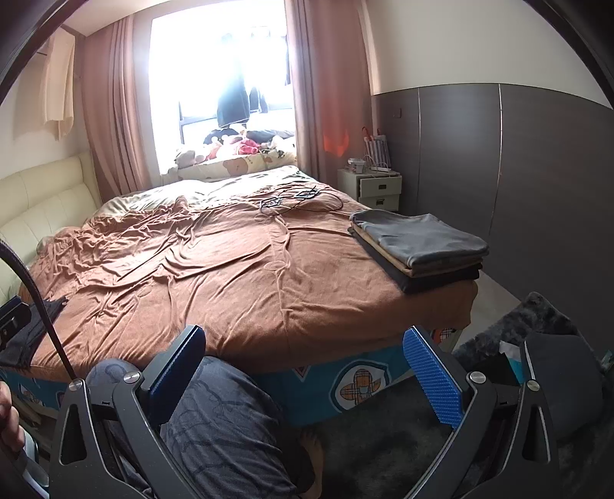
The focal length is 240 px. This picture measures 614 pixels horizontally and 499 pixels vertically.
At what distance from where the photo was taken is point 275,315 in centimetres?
42.5

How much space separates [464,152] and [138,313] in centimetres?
159.7

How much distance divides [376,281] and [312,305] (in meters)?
0.155

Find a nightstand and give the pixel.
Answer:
[378, 188]

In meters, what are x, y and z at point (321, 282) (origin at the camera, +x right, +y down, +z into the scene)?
(0.031, 0.052, 0.506)

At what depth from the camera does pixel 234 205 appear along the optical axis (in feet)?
3.162

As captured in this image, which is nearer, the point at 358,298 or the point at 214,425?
the point at 214,425

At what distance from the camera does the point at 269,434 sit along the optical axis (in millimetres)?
251

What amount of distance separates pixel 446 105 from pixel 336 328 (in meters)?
1.433

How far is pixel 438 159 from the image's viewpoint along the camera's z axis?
4.331ft

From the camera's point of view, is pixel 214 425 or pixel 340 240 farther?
pixel 340 240

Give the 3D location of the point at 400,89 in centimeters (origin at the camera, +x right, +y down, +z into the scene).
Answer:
(69.6, -124.5, 139.2)

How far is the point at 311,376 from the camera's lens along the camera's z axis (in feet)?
1.449

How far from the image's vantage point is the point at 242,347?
1.249 feet

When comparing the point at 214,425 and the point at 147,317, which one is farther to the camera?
the point at 147,317

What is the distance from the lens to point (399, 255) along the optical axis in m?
0.461

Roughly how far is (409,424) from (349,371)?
321 millimetres

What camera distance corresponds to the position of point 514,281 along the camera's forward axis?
962mm
